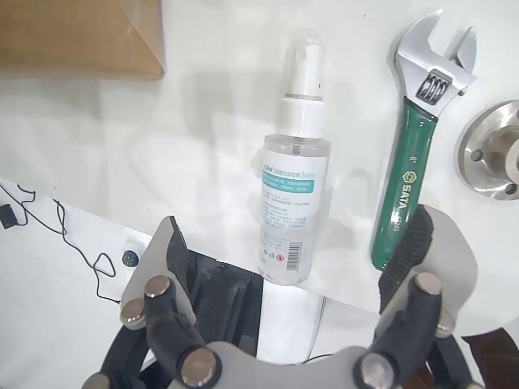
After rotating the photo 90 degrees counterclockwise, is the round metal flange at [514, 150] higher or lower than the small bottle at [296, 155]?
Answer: Higher
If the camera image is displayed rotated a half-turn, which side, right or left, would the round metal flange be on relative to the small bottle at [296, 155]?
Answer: Left
